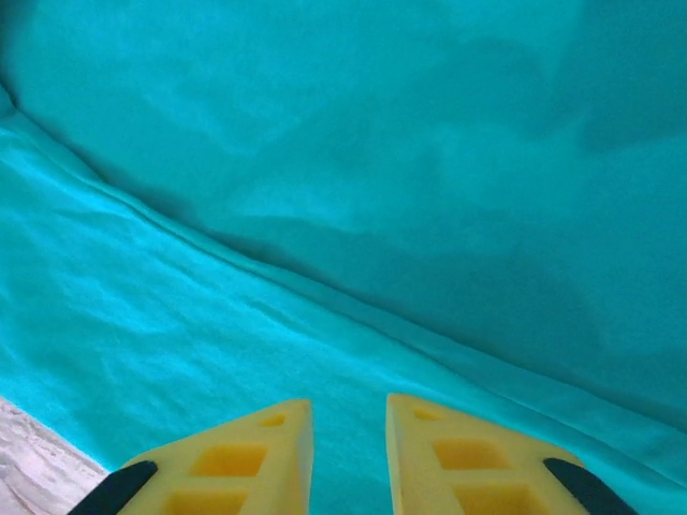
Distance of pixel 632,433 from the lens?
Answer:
Approx. 10.8 centimetres.
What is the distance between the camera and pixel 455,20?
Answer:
Approx. 11.5 centimetres.
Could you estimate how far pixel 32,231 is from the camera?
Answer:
Approx. 16.6 centimetres.
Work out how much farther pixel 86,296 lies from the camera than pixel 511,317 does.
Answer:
Approx. 4.4 centimetres.
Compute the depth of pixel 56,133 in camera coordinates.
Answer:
Approx. 16.2 centimetres.
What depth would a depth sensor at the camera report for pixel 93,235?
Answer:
Approx. 15.7 centimetres.
